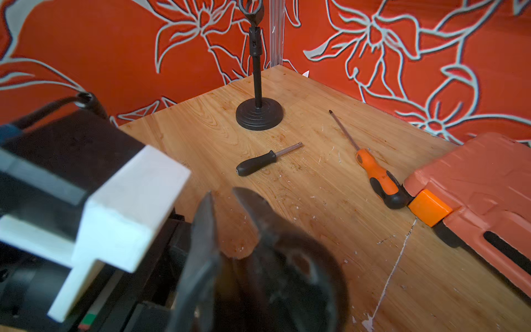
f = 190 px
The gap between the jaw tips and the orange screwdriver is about 25.6 centimetres.
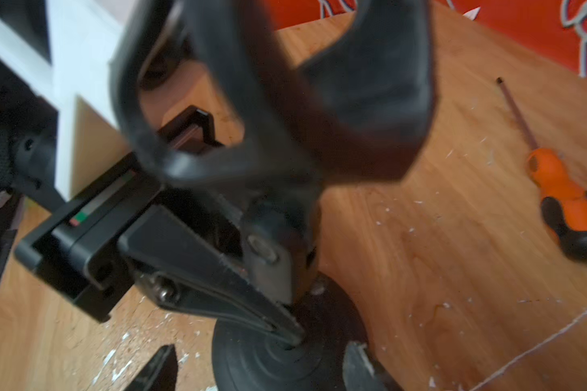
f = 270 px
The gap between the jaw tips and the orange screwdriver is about 27.2 centimetres.
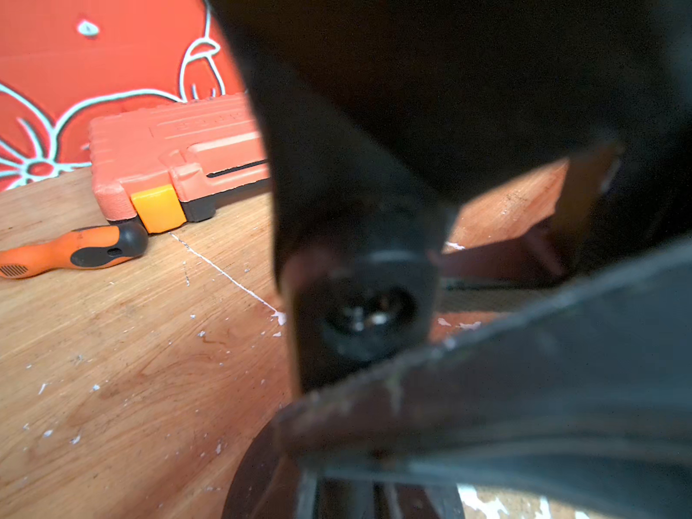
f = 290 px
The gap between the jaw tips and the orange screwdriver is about 25.6 centimetres.
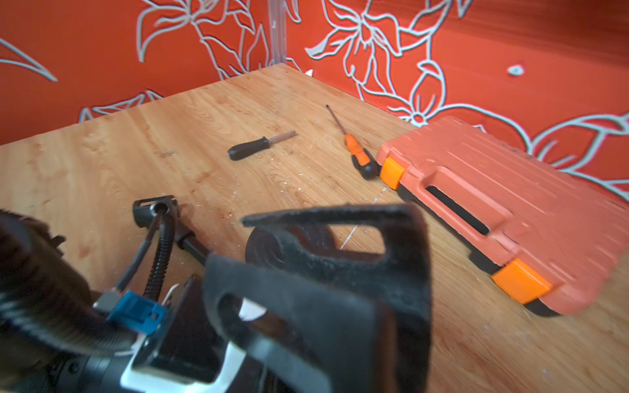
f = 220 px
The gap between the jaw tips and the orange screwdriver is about 29.9 centimetres.
